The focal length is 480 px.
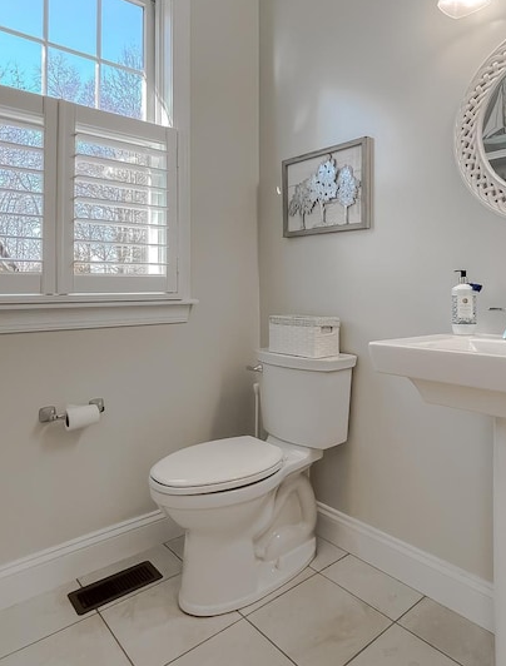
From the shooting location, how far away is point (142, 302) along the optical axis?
1918mm

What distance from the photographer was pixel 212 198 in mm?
2092

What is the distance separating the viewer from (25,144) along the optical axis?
5.27ft

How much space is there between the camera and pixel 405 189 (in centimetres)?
159

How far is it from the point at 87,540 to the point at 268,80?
2048mm

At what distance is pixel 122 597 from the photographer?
5.78ft

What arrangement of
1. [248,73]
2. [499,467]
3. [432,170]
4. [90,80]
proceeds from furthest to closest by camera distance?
1. [248,73]
2. [90,80]
3. [432,170]
4. [499,467]

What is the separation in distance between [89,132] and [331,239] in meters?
1.00

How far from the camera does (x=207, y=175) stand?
2.07 metres

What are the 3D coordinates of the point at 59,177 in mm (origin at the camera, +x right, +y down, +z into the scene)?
(-664, -551, 1675)

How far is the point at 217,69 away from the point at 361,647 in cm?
222

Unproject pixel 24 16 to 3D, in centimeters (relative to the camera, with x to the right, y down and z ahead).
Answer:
(-82, -115, 168)

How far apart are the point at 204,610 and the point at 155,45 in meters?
2.13

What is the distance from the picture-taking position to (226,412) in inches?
87.9

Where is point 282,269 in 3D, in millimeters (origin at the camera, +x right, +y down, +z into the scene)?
(140, -298, 2148)

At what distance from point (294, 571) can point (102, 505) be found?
750 millimetres

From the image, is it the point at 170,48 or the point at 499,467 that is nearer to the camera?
the point at 499,467

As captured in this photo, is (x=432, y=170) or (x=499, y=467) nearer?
(x=499, y=467)

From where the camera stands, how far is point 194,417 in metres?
2.13

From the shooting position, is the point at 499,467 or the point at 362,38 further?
the point at 362,38

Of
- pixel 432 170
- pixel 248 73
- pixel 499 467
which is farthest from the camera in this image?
pixel 248 73

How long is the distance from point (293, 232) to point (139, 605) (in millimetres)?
1452

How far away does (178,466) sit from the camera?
64.7 inches
